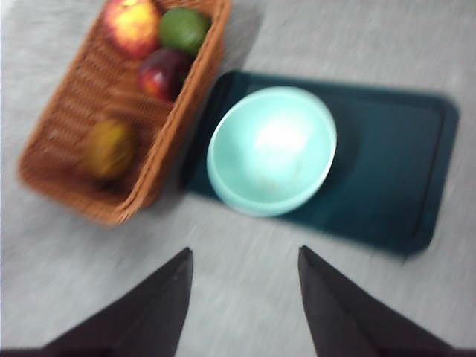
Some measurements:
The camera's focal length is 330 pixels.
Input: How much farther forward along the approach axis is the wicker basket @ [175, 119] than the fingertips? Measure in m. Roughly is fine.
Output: 0.25 m or so.
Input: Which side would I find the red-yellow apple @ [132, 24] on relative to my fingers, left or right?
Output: Left for the red-yellow apple @ [132, 24].
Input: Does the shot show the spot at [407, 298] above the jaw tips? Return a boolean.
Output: False.
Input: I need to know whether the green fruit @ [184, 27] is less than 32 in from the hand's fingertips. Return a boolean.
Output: True
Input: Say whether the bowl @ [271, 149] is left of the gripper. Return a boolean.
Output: False
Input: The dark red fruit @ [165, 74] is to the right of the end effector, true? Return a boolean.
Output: False
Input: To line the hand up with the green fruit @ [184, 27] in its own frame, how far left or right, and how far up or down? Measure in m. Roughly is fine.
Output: To center the green fruit @ [184, 27] on the tool axis, the gripper moves 0.07 m left and 0.09 m up.
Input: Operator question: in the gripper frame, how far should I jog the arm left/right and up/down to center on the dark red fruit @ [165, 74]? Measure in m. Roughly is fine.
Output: To center the dark red fruit @ [165, 74] on the tool axis, the gripper moves 0.09 m left and 0.04 m up.
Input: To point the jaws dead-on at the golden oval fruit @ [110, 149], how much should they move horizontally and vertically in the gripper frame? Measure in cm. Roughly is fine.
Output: In the gripper's frame, pointing the fingers straight at the golden oval fruit @ [110, 149] calls for a shift of 15 cm left and 4 cm down.
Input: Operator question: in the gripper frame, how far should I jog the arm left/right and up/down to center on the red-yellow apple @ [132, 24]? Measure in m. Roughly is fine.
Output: The gripper should go 0.14 m left and 0.10 m up.
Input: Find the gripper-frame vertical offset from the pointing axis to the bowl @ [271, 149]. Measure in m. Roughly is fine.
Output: In gripper coordinates, the vertical correction needed to align with the bowl @ [271, 149] is 0.03 m down.
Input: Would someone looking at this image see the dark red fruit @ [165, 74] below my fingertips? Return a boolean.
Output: False.
